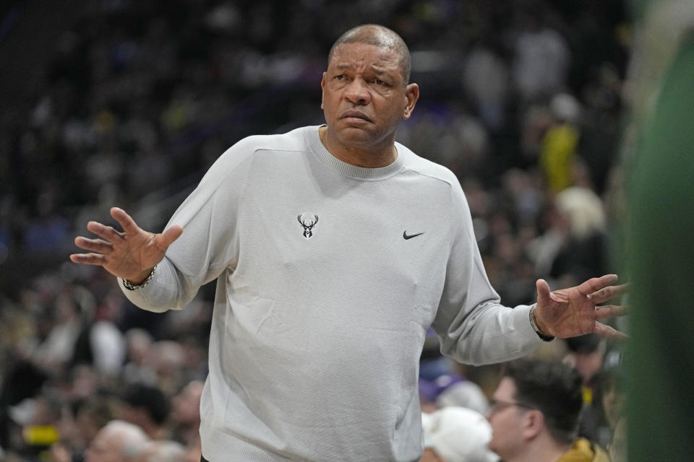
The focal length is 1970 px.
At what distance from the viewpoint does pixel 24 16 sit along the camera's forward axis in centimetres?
2544

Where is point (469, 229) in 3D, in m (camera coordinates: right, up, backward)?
(0.39, 0.01, -6.26)

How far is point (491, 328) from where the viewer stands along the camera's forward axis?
19.9ft

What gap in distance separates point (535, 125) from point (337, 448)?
16.1m

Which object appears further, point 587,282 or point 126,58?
point 126,58

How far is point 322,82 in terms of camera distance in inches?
245

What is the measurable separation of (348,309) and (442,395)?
15.6 feet

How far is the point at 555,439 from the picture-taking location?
7.09m

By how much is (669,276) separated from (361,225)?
13.1 ft

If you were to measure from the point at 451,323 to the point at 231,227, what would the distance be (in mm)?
849

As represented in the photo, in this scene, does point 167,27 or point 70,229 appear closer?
point 70,229

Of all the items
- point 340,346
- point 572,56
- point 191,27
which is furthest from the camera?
point 191,27

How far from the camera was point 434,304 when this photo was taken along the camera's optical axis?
5.92 metres

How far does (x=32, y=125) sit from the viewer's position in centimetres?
3300

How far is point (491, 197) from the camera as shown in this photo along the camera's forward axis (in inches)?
795

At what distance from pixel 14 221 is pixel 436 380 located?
18224 millimetres

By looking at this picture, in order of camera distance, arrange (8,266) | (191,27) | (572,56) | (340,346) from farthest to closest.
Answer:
(191,27)
(8,266)
(572,56)
(340,346)

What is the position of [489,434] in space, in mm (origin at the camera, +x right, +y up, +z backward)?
(574, -822, -7937)

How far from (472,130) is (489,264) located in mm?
5570

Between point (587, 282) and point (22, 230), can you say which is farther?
point (22, 230)

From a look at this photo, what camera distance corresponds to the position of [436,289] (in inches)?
232

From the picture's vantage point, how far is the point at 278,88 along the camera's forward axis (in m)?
29.0

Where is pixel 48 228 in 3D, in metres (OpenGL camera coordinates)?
(-4.26, 0.04, -28.19)
